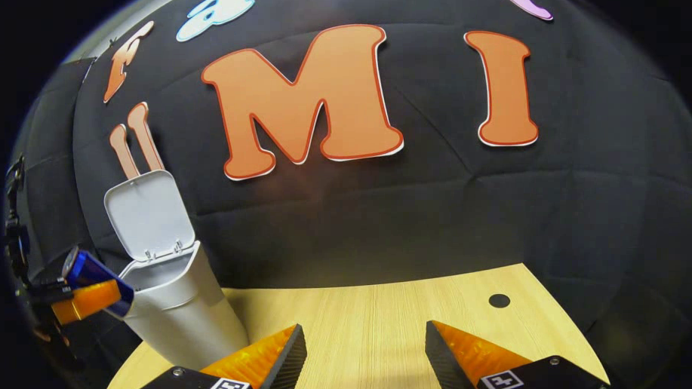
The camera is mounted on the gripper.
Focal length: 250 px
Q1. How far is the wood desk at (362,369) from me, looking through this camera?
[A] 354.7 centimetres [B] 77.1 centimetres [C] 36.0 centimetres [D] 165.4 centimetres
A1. [C] 36.0 centimetres

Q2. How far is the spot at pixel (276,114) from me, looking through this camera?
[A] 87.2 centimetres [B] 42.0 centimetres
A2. [B] 42.0 centimetres

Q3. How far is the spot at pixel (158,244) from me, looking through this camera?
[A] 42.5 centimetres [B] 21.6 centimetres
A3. [A] 42.5 centimetres

